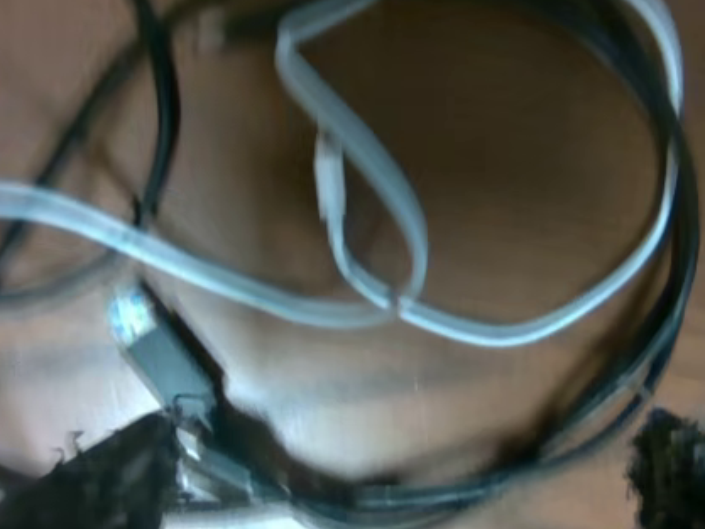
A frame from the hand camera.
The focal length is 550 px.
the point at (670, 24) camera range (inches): 6
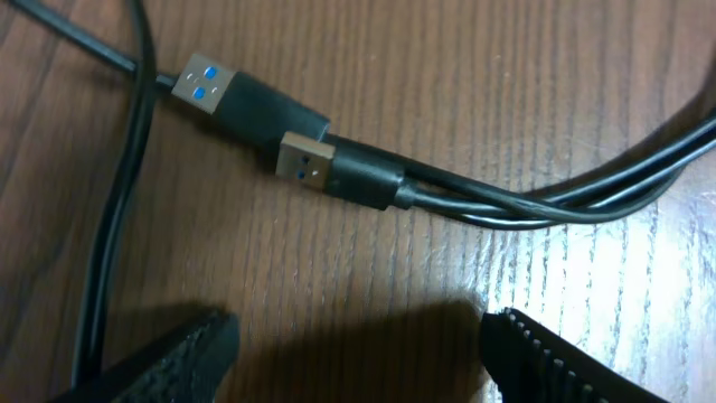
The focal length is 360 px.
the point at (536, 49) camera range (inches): 4
